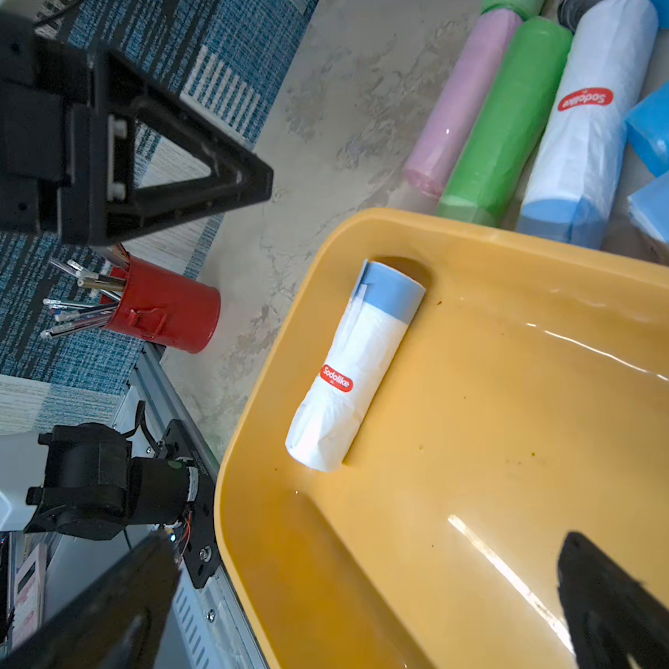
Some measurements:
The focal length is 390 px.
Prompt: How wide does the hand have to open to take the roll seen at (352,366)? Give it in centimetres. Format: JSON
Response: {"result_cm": 4.4}

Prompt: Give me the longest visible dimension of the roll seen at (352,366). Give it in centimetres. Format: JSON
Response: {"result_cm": 14.7}

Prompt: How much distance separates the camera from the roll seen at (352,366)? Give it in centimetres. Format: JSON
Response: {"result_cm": 28.4}

